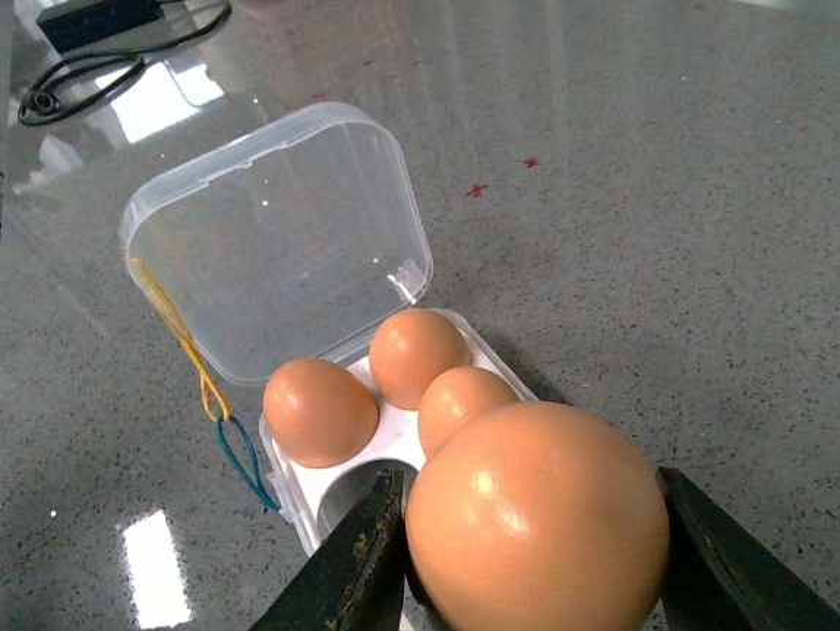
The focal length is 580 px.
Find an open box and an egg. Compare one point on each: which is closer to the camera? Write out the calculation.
Open box: at (294, 505), depth ≈ 21.5 cm
Egg: at (534, 535), depth ≈ 7.8 cm
Comparison: 7.8 < 21.5
Closer: egg
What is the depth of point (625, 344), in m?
0.276
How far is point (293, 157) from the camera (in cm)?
19.4
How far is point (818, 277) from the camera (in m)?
0.274
